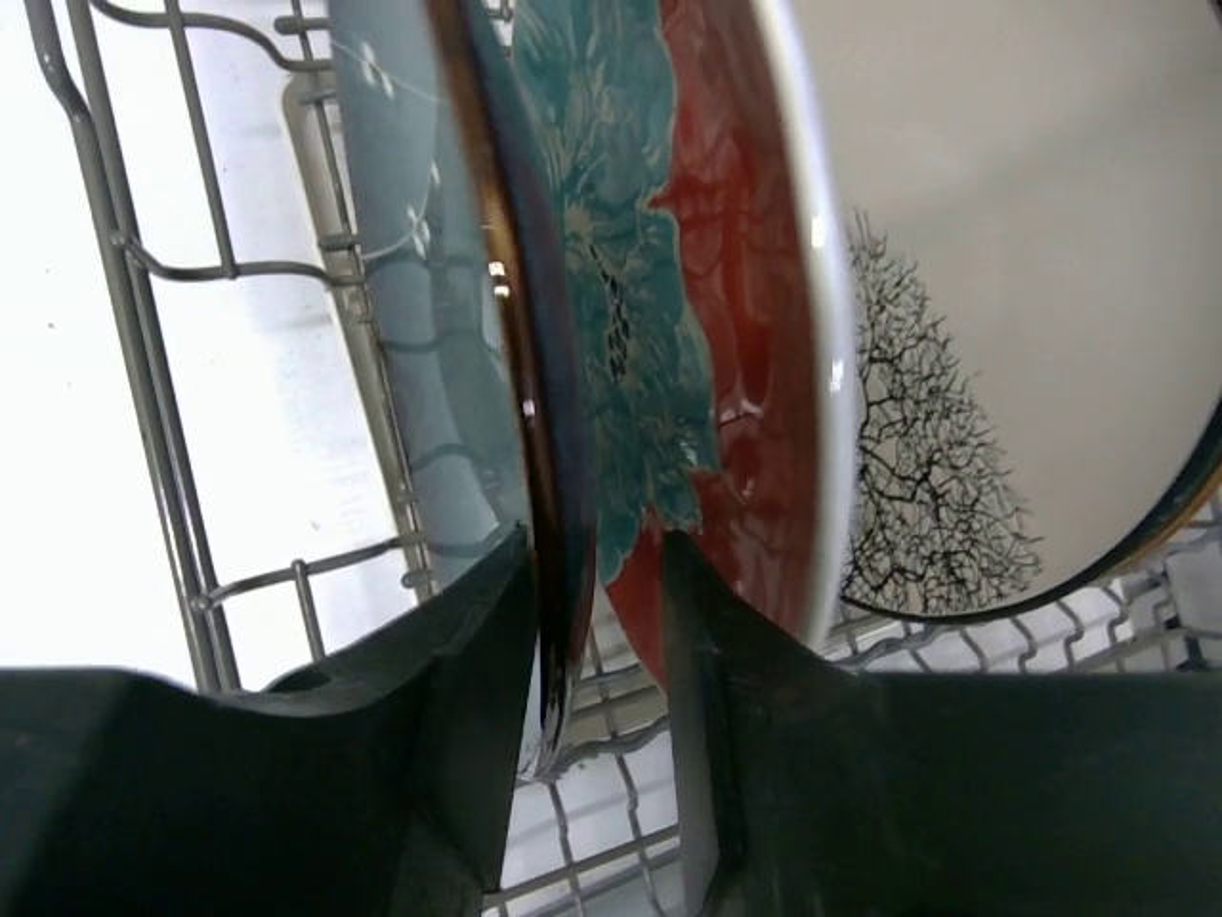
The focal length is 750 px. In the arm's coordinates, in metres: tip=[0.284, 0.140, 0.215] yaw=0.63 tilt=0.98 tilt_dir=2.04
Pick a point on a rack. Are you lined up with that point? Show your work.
Rack: pixel (592, 835)
Where the gripper would land, going straight down: (514, 533)
Offset right in the picture ≈ 0.031 m
Offset up in the picture ≈ -0.123 m
Picture right, in the arm's axes = (cos(yaw), sin(yaw)) = (cos(0.63), sin(0.63)) = (0.808, 0.589)
Picture up, in the arm's axes = (-sin(yaw), cos(yaw)) = (-0.589, 0.808)
Move = offset right · picture right + offset up · picture up = 0.031 · (0.808, 0.589) + (-0.123) · (-0.589, 0.808) = (0.097, -0.081) m
New position = tip + move = (0.284, 0.140) + (0.097, -0.081) = (0.381, 0.059) m
Distance to move = √(0.097² + (-0.081)²) = 0.126 m
Lined up (within 0.02 m)? 0.126 ≥ 0.02, so no
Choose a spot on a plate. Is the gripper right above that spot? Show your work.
Plate: pixel (673, 106)
Where the gripper would land, going straight down: (514, 533)
Offset right in the picture ≈ 0.017 m
Offset up in the picture ≈ 0.100 m
Picture right, in the arm's axes = (cos(yaw), sin(yaw)) = (cos(0.63), sin(0.63)) = (0.808, 0.589)
Picture up, in the arm's axes = (-sin(yaw), cos(yaw)) = (-0.589, 0.808)
Move = offset right · picture right + offset up · picture up = 0.017 · (0.808, 0.589) + 0.100 · (-0.589, 0.808) = (-0.045, 0.091) m
New position = tip + move = (0.284, 0.140) + (-0.045, 0.091) = (0.239, 0.231) m
Distance to move = √((-0.045)² + 0.091²) = 0.102 m
Lined up (within 0.02 m)? 0.102 ≥ 0.02, so no
